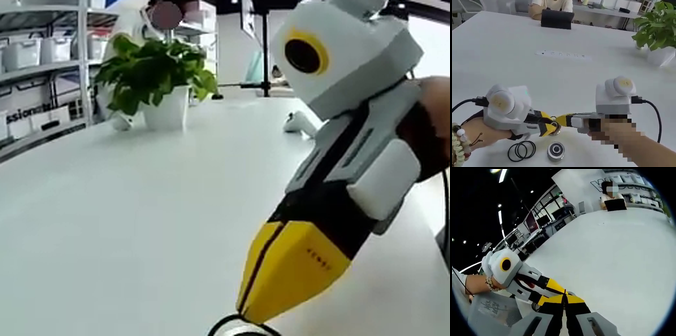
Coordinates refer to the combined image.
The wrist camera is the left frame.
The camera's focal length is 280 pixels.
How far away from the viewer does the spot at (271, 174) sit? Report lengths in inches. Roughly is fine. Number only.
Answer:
15
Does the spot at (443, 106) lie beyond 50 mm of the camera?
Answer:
Yes
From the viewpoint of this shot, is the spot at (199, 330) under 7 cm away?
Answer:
No
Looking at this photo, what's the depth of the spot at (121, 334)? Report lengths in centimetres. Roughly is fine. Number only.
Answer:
14
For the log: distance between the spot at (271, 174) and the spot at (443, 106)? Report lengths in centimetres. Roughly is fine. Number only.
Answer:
28
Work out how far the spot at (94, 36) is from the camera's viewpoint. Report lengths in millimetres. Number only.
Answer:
2281
